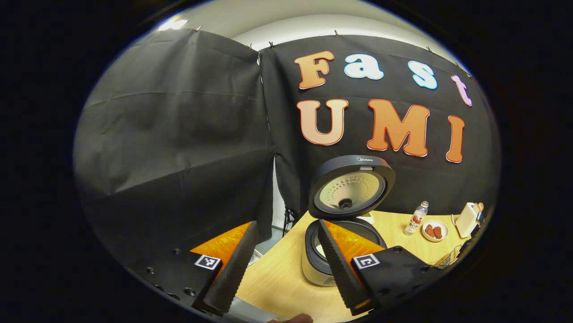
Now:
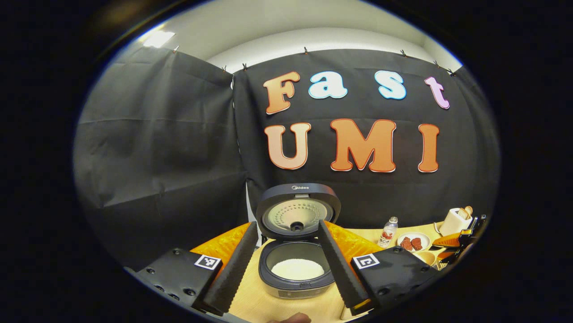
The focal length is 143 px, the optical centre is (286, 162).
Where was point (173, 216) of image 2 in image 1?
[198, 195]
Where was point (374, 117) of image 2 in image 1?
[409, 102]
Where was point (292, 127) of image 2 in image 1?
[328, 103]
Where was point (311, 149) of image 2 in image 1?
[347, 126]
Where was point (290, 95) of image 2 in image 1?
[325, 72]
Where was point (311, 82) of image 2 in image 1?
[346, 62]
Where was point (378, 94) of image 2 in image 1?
[413, 81]
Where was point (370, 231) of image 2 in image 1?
[397, 216]
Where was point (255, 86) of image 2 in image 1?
[285, 63]
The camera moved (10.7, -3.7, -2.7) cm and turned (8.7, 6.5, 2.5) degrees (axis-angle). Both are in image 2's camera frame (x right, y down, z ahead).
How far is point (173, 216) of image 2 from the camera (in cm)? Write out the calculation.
Match in image 1: (198, 195)
Lens distortion: too large to triangulate
Depth ≈ 48.4 cm
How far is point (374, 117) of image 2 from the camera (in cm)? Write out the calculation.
Match in image 1: (409, 102)
Lens distortion: too large to triangulate
Depth ≈ 61.3 cm
